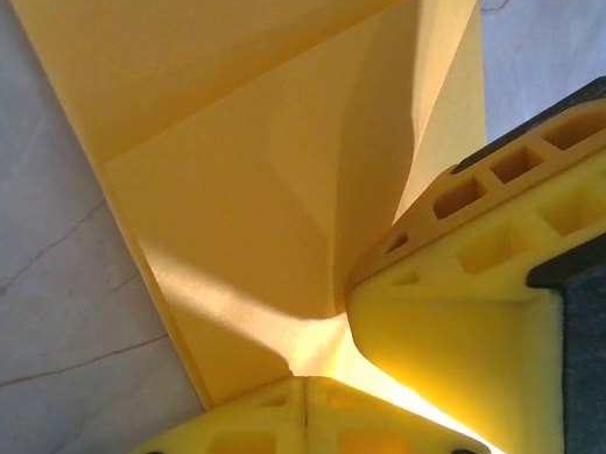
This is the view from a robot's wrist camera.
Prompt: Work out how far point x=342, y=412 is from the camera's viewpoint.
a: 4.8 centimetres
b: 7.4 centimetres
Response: b: 7.4 centimetres

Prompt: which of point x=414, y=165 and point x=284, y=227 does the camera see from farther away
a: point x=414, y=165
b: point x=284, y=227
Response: a: point x=414, y=165

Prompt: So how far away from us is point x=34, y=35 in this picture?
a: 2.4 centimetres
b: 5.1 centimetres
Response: b: 5.1 centimetres

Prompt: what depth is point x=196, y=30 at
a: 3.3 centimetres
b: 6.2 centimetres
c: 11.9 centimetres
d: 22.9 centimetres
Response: b: 6.2 centimetres

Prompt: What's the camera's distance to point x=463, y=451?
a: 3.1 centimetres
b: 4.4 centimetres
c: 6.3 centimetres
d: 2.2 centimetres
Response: c: 6.3 centimetres

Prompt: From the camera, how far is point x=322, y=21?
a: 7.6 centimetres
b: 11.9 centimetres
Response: a: 7.6 centimetres

